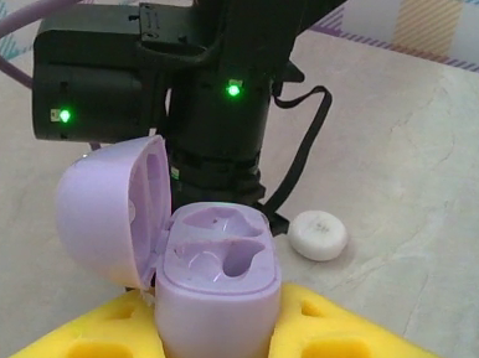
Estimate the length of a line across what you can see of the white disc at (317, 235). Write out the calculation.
Real size ≈ 4.4 cm
Opposite edges: (308, 258), (327, 213)
Apparent size = √((327 - 308)² + (258 - 213)²) = 49 px
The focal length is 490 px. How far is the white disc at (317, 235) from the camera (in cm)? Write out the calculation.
Depth = focal length × real size / apparent size = 490 × 4.4 / 49 = 44.0 cm
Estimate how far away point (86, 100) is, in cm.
23.7
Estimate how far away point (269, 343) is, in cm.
7.4
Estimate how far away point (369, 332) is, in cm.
7.4
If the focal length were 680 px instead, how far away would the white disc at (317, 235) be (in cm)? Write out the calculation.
Depth = focal length × real size / apparent size = 680 × 4.4 / 49 = 61.1 cm
